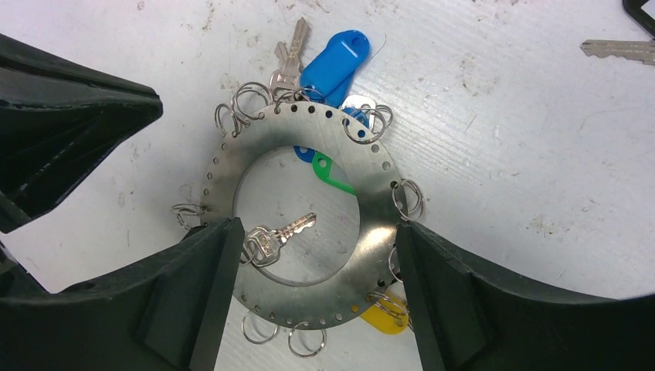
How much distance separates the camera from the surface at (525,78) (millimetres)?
176 millimetres

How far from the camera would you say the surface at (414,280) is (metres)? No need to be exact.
0.12 metres

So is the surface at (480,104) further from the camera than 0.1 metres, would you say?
Yes

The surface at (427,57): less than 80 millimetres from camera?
No

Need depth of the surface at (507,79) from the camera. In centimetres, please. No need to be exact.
18 centimetres

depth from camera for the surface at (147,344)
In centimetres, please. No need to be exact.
7 centimetres

